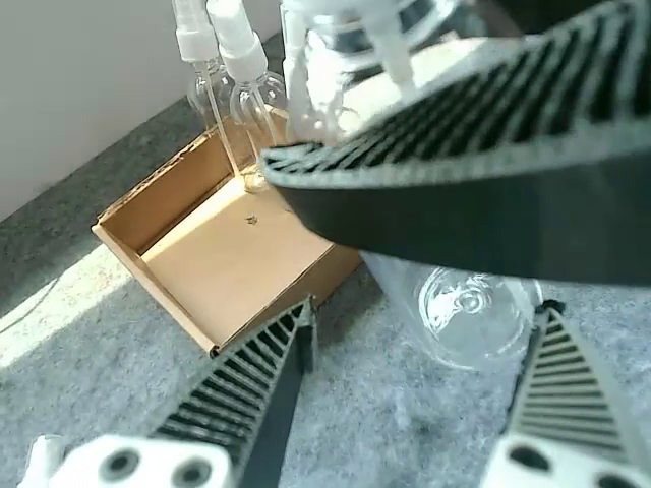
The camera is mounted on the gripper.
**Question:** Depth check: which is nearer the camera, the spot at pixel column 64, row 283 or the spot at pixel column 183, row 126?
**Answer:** spot at pixel column 64, row 283

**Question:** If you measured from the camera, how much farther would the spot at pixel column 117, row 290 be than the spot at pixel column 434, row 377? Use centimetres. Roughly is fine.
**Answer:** 9

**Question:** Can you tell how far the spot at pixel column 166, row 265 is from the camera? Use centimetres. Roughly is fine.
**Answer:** 33

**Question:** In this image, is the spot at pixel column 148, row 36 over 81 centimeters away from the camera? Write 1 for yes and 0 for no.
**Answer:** 0

